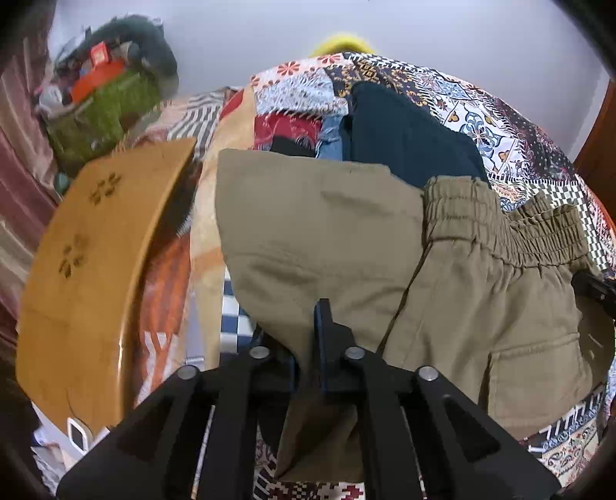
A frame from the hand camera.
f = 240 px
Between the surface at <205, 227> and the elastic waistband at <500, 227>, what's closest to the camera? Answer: elastic waistband at <500, 227>
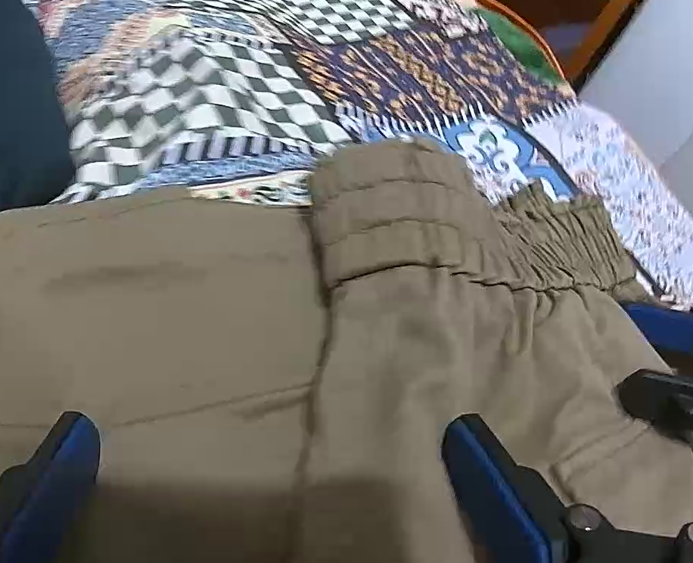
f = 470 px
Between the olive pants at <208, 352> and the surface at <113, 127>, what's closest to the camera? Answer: olive pants at <208, 352>
